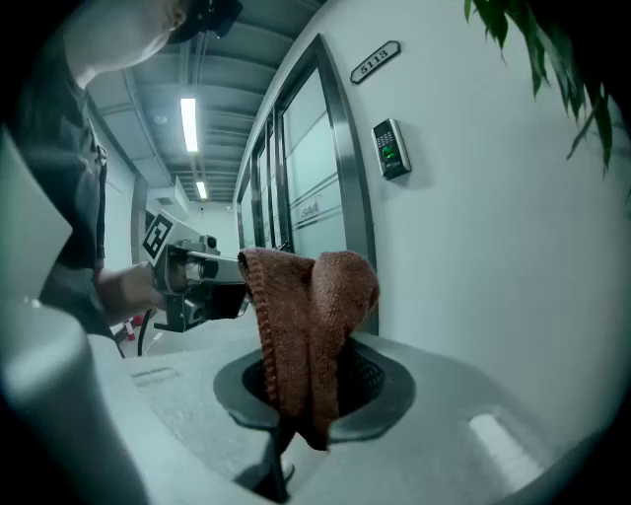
Prompt: Locate a reddish-brown cloth and estimate the distance from the camera (millimetres). If something is missing from the image, reply null.
Response: (308, 329), 73 millimeters

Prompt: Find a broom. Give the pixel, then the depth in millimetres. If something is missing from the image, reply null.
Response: null

